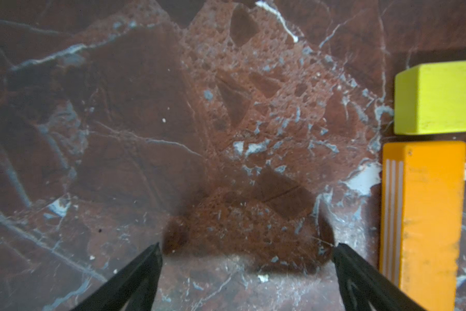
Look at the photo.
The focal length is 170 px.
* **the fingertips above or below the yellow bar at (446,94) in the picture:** below
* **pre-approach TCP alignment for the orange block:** 0.081 m right, 0.047 m up
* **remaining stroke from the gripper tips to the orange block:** 0.007 m
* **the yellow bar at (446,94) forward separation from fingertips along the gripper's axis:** 0.017 m
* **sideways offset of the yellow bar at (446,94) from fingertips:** 0.088 m right
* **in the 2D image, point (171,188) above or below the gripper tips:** above
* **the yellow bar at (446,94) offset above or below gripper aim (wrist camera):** 0.076 m up
